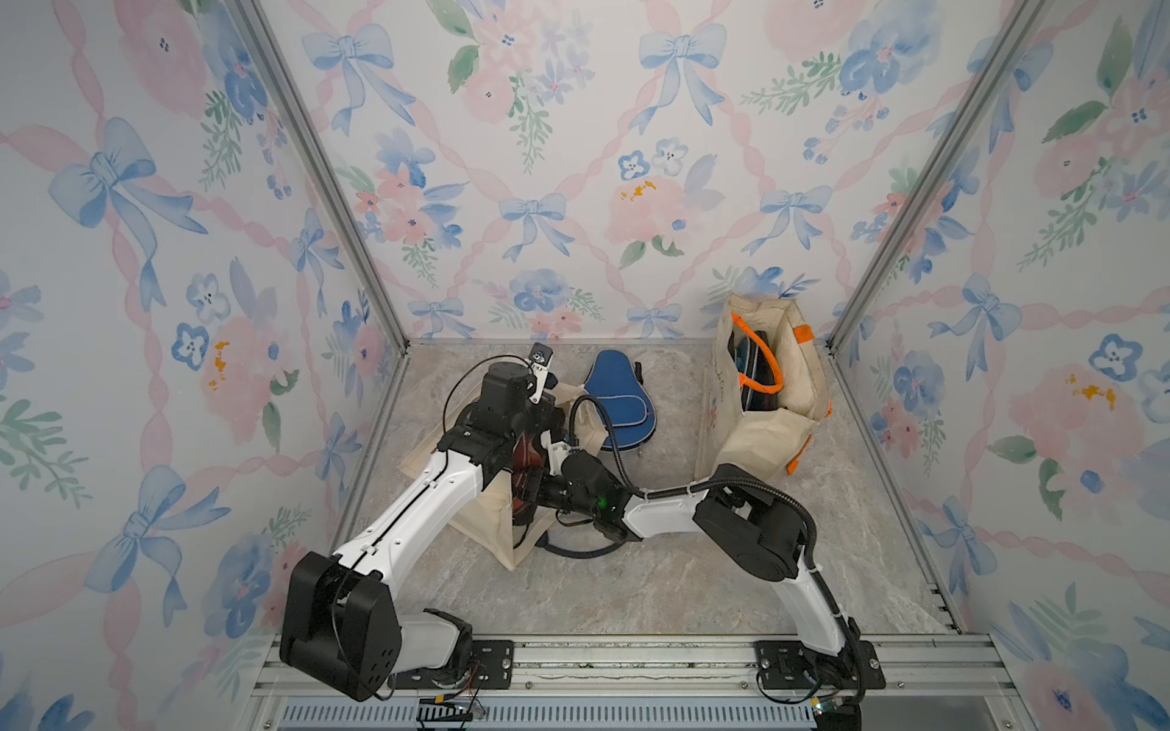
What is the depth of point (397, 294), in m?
1.139
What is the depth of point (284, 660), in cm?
43.2
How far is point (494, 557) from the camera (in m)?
0.860
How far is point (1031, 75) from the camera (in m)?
0.717
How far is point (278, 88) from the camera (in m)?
0.762
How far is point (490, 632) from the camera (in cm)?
79.6
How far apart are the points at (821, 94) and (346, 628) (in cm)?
104.8
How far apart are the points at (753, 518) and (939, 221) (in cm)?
76.8
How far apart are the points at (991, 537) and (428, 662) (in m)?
0.929
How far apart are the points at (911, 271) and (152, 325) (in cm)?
130.9
